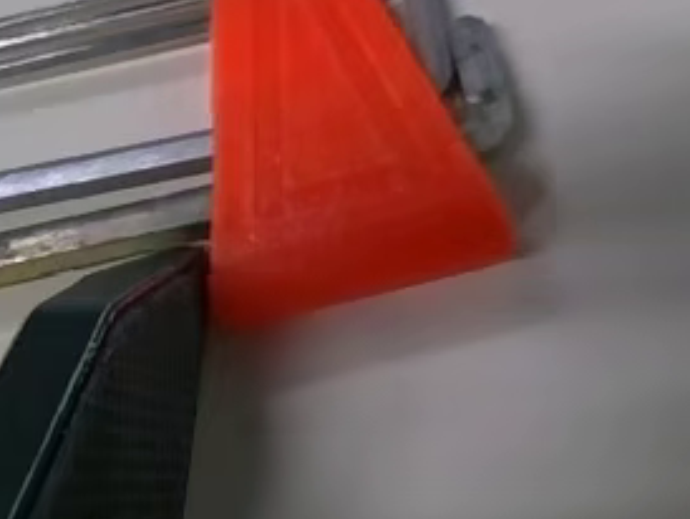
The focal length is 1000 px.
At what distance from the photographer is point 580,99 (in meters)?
0.11

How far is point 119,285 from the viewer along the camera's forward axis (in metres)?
0.08

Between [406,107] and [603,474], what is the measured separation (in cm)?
4.0

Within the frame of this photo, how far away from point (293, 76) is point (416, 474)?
0.04 m

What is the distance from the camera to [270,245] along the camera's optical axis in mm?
95

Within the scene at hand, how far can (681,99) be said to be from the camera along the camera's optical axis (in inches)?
4.30

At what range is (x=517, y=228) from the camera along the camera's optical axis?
0.339 ft

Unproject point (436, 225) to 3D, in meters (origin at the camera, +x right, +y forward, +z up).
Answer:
(0.009, 0.096, 0.003)

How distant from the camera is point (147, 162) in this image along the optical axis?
10.6 centimetres

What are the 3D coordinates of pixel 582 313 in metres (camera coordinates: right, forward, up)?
(0.024, 0.099, -0.005)

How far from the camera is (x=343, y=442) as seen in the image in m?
0.10

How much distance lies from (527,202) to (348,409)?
0.095 feet

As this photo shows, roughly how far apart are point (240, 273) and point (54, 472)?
35 mm

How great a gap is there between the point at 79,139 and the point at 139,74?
0.01m

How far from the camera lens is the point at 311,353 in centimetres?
9.9

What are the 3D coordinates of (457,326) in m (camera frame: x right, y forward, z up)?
(0.011, 0.099, -0.007)

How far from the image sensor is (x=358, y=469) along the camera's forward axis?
0.10 m
